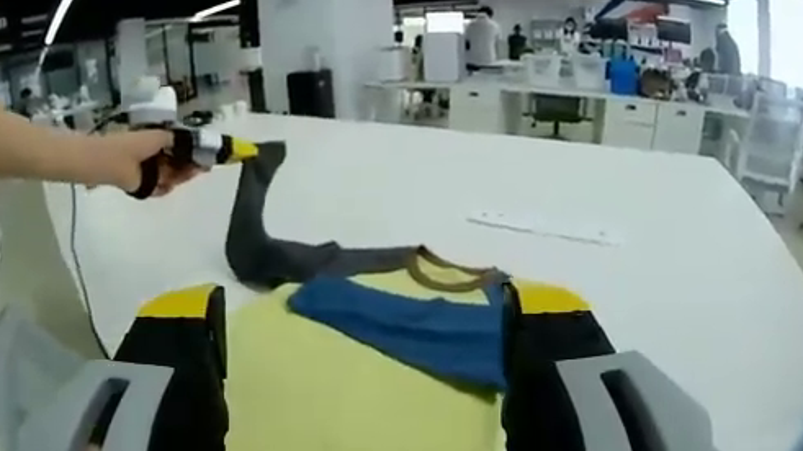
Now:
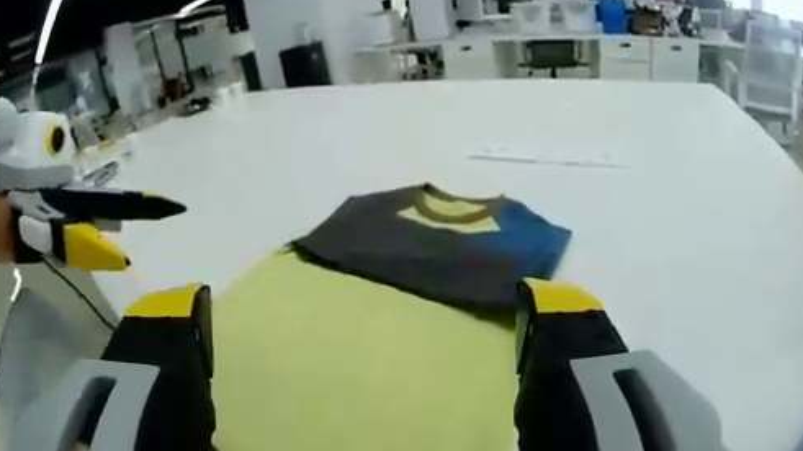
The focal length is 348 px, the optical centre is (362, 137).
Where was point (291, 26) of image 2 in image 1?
[302, 50]
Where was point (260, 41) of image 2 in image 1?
[269, 60]
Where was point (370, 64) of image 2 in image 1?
[376, 98]
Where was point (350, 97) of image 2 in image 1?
[352, 134]
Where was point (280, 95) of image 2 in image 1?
[283, 121]
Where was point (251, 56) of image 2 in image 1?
[258, 73]
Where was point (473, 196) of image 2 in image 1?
[466, 265]
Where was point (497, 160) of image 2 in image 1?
[495, 227]
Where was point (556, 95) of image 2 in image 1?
[558, 160]
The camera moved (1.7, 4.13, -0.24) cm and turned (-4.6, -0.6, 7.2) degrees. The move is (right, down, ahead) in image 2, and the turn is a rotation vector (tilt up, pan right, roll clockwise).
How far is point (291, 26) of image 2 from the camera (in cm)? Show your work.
In image 1: (302, 50)
Lens distortion: small
With the camera's turn undone = (302, 50) rotated by (4.6, 0.6, -7.2) degrees = (292, 28)
Shift in y = 28 − 26 = 2 px, too small to triangulate
Depth by eye ≈ 314.8 cm
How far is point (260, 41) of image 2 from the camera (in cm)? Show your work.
In image 1: (269, 60)
Lens distortion: small
With the camera's turn undone = (269, 60) rotated by (4.6, 0.6, -7.2) degrees = (260, 43)
Shift in y = 43 − 41 = 2 px, too small to triangulate
Depth by eye ≈ 343.2 cm
